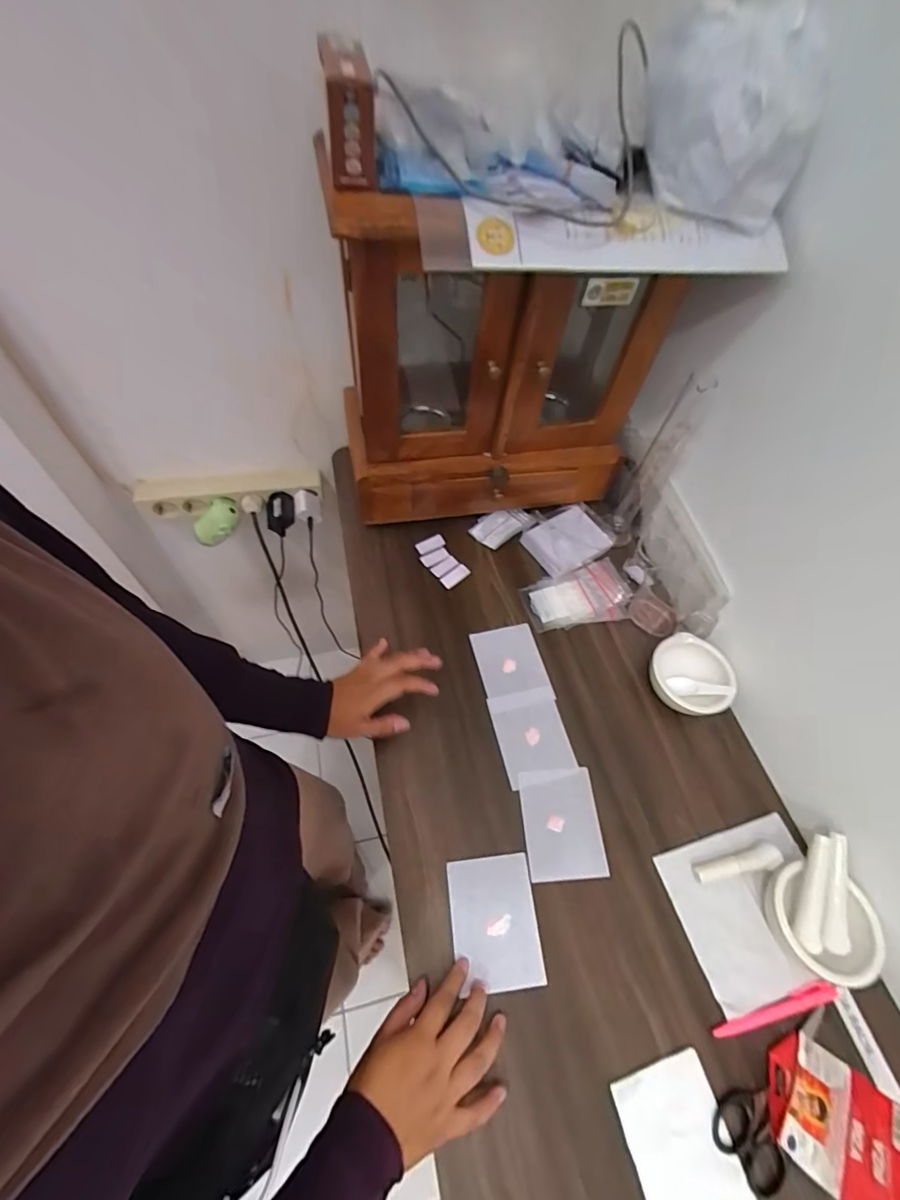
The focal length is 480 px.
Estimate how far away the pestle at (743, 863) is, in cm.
51.0
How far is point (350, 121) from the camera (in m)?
0.37
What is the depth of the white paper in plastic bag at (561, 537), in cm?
72.2
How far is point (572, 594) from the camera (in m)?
0.67
